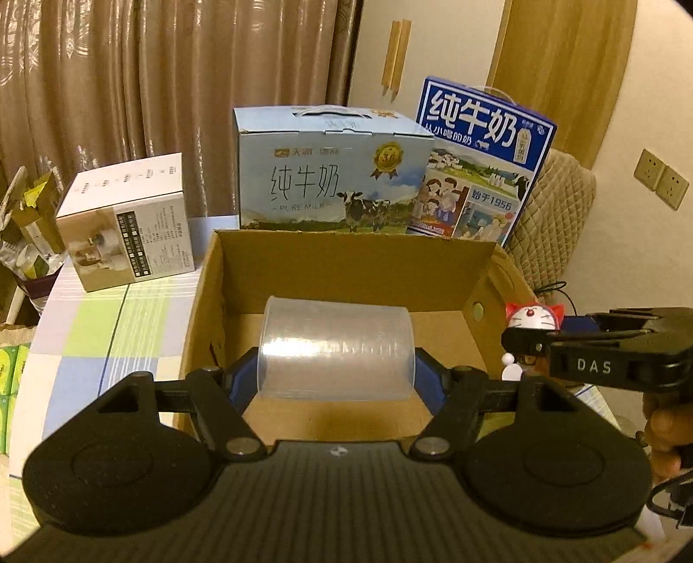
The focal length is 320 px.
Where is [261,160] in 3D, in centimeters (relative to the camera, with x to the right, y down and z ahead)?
(-9.1, -13.6, 36.0)

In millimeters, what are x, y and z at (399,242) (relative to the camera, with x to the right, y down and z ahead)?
(67, -35, 344)

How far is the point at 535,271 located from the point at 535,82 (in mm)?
509

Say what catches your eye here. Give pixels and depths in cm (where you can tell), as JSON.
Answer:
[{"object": "open cardboard box", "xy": [347, 263], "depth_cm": 35.3}, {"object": "clear plastic cup", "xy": [335, 348]}, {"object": "checked tablecloth", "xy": [98, 325], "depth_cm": 33.3}, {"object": "white carton", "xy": [126, 221], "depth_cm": 33.2}]

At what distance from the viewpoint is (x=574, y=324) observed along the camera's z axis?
200 millimetres

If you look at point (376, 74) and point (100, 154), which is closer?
point (376, 74)

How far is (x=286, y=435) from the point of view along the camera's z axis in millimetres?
290

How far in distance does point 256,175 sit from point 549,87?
24.82 inches

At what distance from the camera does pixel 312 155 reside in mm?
378

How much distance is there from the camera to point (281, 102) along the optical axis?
1.134 meters

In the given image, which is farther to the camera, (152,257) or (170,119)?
(170,119)

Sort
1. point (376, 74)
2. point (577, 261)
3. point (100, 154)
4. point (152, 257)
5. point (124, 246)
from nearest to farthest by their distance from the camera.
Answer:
point (124, 246) < point (152, 257) < point (577, 261) < point (376, 74) < point (100, 154)

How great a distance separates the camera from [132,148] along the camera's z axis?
3.379 feet

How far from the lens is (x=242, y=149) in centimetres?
34.2

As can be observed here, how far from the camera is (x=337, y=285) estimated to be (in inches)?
14.77

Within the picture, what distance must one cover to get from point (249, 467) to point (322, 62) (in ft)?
4.200

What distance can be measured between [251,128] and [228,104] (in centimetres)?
100.2

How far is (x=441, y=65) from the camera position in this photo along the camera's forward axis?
58.6 centimetres
